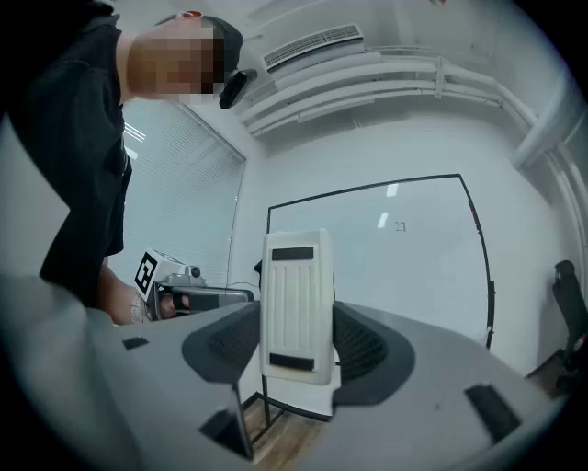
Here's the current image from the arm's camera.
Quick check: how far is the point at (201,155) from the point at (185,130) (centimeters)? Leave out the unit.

24.6

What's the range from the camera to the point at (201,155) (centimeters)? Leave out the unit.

87.6

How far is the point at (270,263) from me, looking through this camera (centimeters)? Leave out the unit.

10.3

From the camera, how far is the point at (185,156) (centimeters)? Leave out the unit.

75.6

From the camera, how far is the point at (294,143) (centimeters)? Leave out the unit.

152.0

